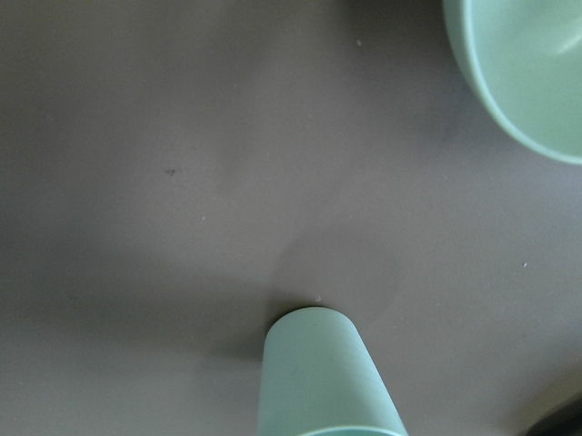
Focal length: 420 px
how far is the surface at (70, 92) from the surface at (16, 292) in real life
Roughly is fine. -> Roughly 0.12 metres.
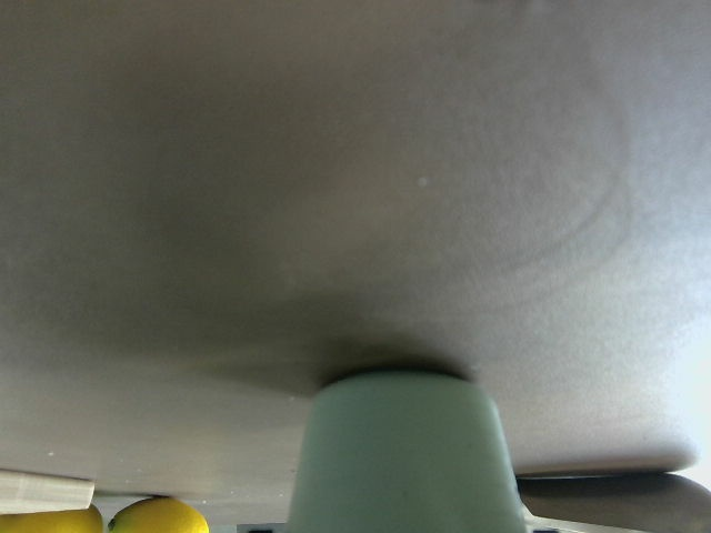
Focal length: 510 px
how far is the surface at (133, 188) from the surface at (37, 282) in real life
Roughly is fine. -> Roughly 0.04 metres.
